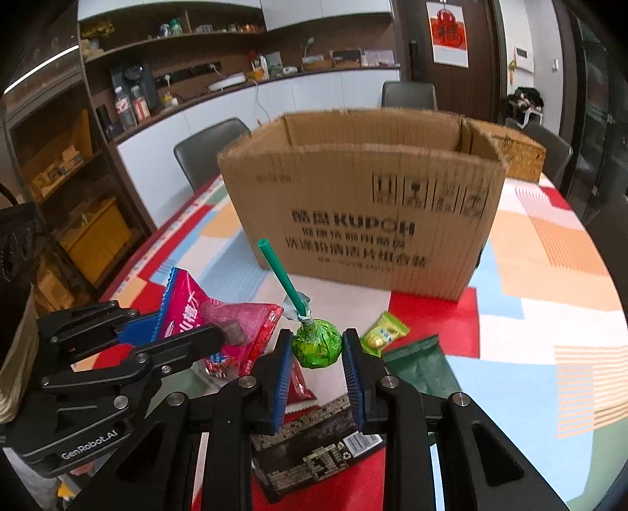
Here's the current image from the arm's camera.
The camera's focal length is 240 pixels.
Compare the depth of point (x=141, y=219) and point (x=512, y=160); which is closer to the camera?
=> Point (x=512, y=160).
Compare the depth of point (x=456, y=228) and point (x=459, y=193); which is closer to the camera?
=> Point (x=459, y=193).
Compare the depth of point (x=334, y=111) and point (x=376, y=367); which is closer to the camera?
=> Point (x=376, y=367).
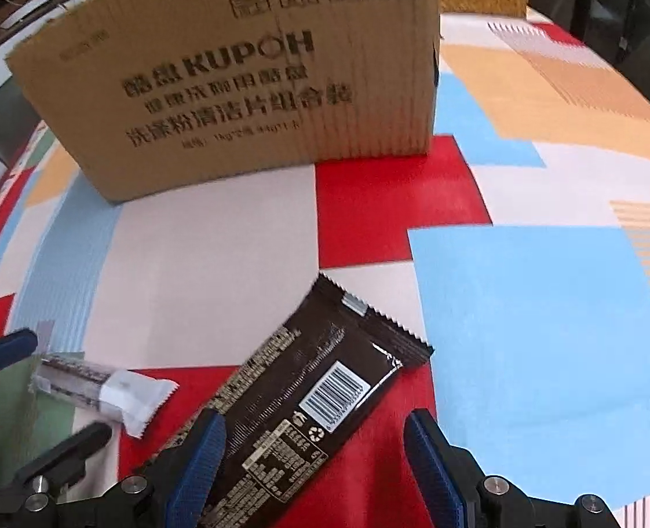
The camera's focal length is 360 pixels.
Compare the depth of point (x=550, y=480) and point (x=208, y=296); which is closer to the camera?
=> Point (x=550, y=480).
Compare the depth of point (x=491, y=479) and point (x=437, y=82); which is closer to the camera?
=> Point (x=491, y=479).
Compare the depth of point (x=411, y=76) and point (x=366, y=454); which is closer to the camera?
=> Point (x=366, y=454).
